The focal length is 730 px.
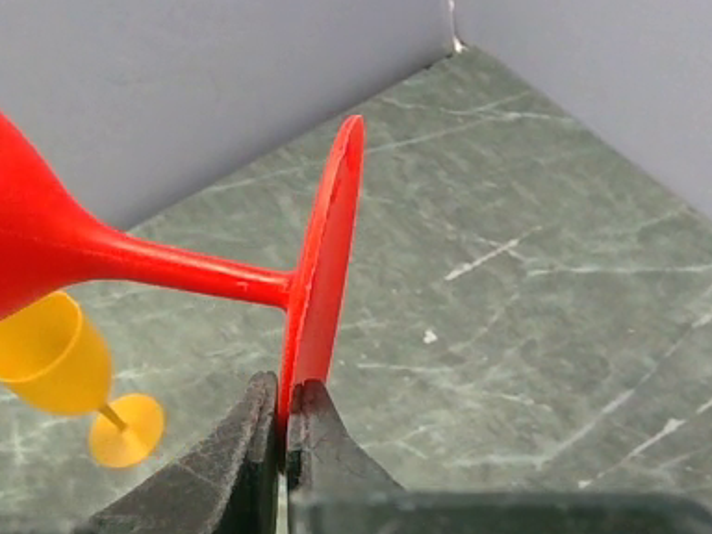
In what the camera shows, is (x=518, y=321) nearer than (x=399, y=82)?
Yes

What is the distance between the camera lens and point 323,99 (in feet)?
2.92

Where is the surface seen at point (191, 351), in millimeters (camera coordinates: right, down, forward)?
(-159, 82, 696)

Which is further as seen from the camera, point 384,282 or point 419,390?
point 384,282

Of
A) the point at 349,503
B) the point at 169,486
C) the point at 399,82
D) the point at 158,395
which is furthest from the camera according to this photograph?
the point at 399,82

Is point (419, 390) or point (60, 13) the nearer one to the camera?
point (419, 390)

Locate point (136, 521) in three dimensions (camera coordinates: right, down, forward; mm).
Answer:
(-24, 28, 78)

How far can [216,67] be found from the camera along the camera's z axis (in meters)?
0.79

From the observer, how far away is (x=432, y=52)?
3.051ft

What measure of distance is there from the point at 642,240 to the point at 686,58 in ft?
0.52

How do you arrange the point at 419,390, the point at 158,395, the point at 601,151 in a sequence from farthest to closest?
the point at 601,151 > the point at 158,395 > the point at 419,390

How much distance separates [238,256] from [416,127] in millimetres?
250

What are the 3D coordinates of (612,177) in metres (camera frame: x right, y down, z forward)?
(0.250, -0.087, 0.728)

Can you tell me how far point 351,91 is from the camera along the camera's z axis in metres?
0.90

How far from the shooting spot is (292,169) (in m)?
0.83

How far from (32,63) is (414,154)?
1.301ft

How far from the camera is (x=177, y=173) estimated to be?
0.85 metres

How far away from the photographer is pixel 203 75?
789 millimetres

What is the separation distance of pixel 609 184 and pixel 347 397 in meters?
0.33

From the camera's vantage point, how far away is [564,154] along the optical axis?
0.76 meters

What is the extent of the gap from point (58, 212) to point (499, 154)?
2.201 ft

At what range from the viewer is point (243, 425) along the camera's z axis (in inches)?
4.59

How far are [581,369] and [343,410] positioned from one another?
7.89 inches
